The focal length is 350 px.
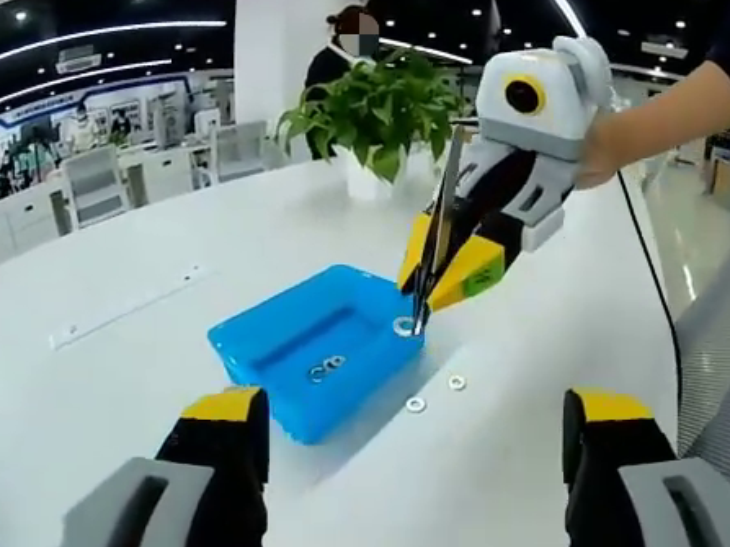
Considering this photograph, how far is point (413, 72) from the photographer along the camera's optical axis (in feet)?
2.035

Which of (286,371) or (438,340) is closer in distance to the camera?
(286,371)

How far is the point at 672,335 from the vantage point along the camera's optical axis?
26.5cm

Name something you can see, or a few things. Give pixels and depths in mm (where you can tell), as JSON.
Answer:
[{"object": "small washer", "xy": [404, 325]}, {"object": "tweezers", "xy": [435, 229], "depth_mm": 180}]

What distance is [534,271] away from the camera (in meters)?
0.428

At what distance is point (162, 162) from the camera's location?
2.147 metres

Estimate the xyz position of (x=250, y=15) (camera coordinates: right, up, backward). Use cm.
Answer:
(-135.8, 269.0, -280.6)

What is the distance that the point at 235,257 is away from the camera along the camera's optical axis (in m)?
0.521

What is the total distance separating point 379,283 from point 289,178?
79.8 cm

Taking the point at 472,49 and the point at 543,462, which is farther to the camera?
the point at 472,49

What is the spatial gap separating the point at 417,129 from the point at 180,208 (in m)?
0.634

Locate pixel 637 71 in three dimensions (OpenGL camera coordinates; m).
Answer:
(4.257, 3.167, -3.469)

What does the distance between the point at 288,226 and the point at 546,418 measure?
541 millimetres

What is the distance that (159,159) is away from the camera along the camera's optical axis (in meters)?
2.123

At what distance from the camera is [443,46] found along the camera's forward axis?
452.9 centimetres

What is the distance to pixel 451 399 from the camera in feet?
0.842

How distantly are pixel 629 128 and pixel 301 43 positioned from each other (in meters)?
3.459

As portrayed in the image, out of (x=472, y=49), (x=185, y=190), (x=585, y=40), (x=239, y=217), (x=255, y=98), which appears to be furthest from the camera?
(x=472, y=49)
